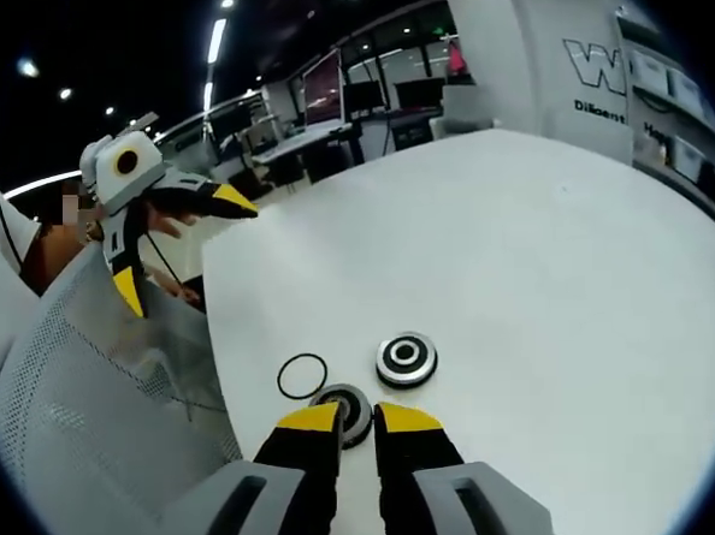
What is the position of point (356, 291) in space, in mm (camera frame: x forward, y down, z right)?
(251, 24, -1)

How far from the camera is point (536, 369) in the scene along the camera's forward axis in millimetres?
138

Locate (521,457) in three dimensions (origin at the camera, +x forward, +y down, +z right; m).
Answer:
(0.097, 0.114, 0.099)

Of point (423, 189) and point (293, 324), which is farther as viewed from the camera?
point (423, 189)

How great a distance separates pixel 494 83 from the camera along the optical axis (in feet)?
4.12

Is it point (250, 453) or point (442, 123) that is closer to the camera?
point (250, 453)

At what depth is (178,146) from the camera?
3403 mm

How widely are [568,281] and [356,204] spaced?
1.088 ft

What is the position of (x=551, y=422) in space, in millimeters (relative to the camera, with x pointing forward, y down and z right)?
(105, 99, 125)

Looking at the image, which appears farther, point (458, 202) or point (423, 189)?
point (423, 189)

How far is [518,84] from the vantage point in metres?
1.11

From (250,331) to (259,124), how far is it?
12.447 feet

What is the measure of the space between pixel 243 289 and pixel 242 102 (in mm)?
4798

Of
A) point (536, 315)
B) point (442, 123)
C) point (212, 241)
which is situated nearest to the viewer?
point (536, 315)

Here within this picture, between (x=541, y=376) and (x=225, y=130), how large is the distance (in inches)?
144.73

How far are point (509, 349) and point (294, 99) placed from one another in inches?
197.66

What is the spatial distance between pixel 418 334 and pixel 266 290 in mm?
193

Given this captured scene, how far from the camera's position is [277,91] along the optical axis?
3657mm

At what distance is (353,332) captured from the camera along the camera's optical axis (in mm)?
212

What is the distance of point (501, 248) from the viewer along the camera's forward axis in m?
0.24

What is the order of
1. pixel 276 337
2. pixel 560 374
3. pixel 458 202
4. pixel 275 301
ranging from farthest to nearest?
pixel 458 202 > pixel 275 301 > pixel 276 337 > pixel 560 374

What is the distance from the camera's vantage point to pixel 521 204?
0.30 meters

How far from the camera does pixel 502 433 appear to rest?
0.11m
